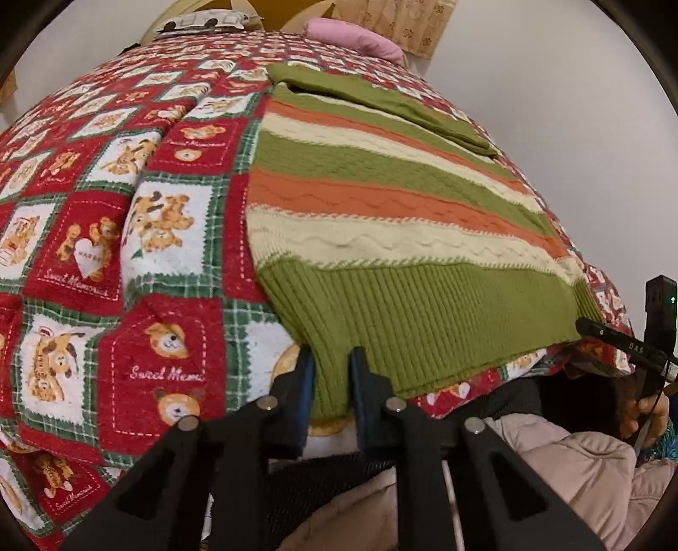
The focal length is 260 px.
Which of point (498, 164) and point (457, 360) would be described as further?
point (498, 164)

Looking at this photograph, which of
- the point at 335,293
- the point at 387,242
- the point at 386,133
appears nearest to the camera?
the point at 335,293

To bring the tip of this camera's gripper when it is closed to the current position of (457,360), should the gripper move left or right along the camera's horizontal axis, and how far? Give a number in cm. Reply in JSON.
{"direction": "right", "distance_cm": 7.6}

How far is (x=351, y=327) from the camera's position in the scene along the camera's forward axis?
128 mm

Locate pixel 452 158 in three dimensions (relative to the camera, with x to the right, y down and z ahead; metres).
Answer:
(0.154, -0.167, 0.273)

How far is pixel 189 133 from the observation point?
0.18 metres

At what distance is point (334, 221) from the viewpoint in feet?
0.51

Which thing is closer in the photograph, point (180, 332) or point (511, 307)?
point (180, 332)

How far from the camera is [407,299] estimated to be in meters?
0.15

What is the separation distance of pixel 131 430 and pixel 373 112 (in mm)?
380

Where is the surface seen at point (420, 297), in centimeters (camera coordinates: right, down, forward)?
(5.3, 0.5, 14.8)

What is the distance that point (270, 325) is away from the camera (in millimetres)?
118

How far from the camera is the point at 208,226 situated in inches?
5.26

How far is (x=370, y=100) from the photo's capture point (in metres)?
0.29

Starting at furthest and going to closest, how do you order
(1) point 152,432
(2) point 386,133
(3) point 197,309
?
(2) point 386,133
(3) point 197,309
(1) point 152,432

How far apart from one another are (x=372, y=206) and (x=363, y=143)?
91mm

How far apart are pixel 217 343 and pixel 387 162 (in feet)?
0.65

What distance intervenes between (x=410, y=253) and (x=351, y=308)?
61 mm

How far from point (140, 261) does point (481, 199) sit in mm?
303

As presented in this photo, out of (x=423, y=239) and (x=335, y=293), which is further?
(x=423, y=239)

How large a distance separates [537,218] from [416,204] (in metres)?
0.25

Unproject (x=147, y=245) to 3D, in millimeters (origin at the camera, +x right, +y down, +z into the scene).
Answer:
(-102, -25, 116)

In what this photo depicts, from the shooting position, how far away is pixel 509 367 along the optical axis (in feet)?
0.51

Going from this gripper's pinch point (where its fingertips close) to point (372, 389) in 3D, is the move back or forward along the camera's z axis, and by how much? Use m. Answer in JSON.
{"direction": "back", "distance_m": 0.040}

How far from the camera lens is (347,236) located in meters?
0.15

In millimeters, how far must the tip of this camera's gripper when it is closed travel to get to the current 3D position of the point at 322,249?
59

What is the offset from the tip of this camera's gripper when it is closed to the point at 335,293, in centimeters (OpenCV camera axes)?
(0.3, -3.3, 0.3)
